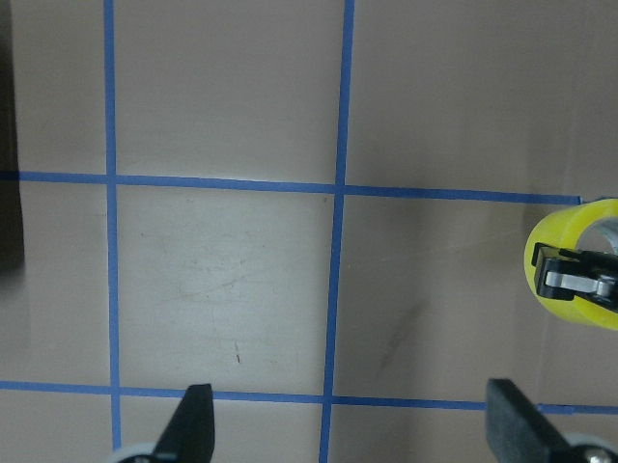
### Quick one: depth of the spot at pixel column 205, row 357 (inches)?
~19.7 inches.

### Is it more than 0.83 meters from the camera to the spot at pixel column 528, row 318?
No.

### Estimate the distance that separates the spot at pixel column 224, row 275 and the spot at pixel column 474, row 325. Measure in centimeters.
~28.0 centimeters.

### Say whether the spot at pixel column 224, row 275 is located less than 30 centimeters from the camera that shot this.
No.

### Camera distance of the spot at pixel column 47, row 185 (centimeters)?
~47.0 centimeters.

